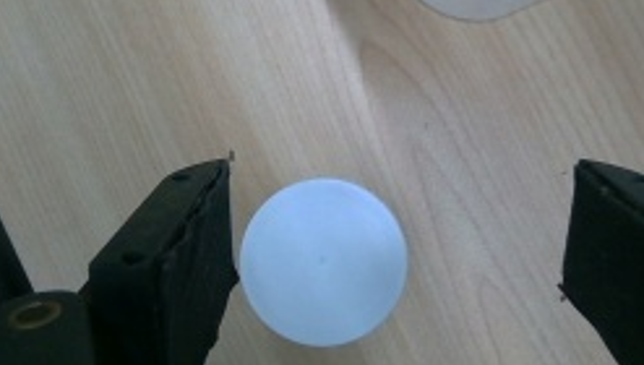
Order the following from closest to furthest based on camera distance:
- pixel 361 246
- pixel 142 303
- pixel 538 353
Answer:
pixel 142 303 < pixel 361 246 < pixel 538 353

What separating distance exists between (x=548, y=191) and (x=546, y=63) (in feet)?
0.144

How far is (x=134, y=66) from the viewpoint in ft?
0.625

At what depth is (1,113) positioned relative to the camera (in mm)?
190

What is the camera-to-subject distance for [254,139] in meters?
0.190

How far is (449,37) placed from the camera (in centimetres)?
19.0

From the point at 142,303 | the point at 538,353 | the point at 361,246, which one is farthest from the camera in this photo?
the point at 538,353

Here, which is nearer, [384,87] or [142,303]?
[142,303]

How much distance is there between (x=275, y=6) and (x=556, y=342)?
0.148 meters

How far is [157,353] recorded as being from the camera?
7.3cm

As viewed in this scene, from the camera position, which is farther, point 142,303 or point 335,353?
point 335,353

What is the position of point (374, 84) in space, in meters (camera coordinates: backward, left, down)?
(-0.190, -0.018, -0.033)

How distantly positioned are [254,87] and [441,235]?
0.080m

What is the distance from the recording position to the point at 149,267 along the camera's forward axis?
7.0 centimetres

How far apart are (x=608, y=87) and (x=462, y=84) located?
0.051 m

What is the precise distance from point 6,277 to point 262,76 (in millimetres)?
170

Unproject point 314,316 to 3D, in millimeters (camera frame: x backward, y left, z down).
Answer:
(-138, 2, 32)

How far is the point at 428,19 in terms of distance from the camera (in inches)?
7.49

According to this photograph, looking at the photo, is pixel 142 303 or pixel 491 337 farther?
pixel 491 337

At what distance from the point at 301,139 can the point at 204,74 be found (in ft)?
0.128

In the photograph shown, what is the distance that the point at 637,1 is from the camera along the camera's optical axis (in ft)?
0.624

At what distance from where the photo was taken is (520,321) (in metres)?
0.188

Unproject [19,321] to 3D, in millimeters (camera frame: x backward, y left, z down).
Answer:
(-68, 35, 16)
